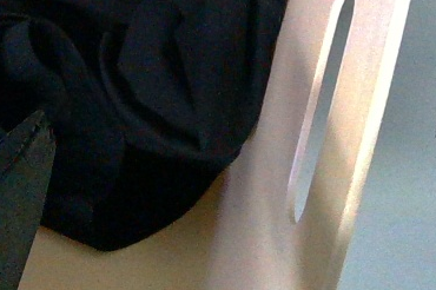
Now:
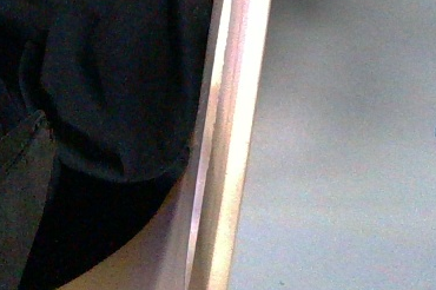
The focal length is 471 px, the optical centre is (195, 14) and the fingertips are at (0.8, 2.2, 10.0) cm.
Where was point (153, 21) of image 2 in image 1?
[235, 23]
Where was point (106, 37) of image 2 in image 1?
[191, 32]
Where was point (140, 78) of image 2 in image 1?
[221, 70]
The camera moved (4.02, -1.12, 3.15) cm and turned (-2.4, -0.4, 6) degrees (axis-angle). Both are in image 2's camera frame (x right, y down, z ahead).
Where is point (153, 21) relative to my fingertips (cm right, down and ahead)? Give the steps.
In image 1: (235, 23)
Lens distortion: small
Without the rotation = (235, 23) rotated by (2.4, 0.4, -6) degrees = (238, -1)
Disparity in x = 238 − 153 = 85 px
Pixels from centre = 238 − 195 = 43 px
Depth = (focal length × move right − pixels from centre × move ahead) ÷ disparity = (471 × 4.02 − 43 × 3.15) ÷ 85 = (1893.42 − 135.45) ÷ 85 = 1757.97 ÷ 85 = 20.7 cm
Right of the camera = (x − centre x) × depth ÷ focal length = (153 − 195) × 20.7 ÷ 471 = -1.8 cm
Down from the camera = (y − centre y) × depth ÷ focal length = (21 − 14) × 20.7 ÷ 471 = 0.3 cm
Offset = (right, down, depth) − fingertips = (-1.8, 0.3, 20.7) − (0.8, 2.2, 10.0) = (-2.6, -1.9, 10.7) cm
Between the fingers? no
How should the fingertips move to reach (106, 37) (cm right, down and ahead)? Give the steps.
In image 1: (191, 32)
Lens distortion: small
Without the rotation = (191, 32) rotated by (2.4, 0.4, -6) degrees = (195, 12)
Disparity in x = 195 − 106 = 89 px
Pixels from centre = 195 − 195 = 0 px
Depth = (focal length × move right − pixels from centre × move ahead) ÷ disparity = (471 × 4.02 − 0 × 3.15) ÷ 89 = (1893.42 − 0) ÷ 89 = 1893.42 ÷ 89 = 21.3 cm
Right of the camera = (x − centre x) × depth ÷ focal length = (106 − 195) × 21.3 ÷ 471 = -4.0 cm
Down from the camera = (y − centre y) × depth ÷ focal length = (37 − 14) × 21.3 ÷ 471 = 1.0 cm
Offset = (right, down, depth) − fingertips = (-4.0, 1.0, 21.3) − (0.8, 2.2, 10.0) = (-4.8, -1.2, 11.3) cm
Between the fingers? no
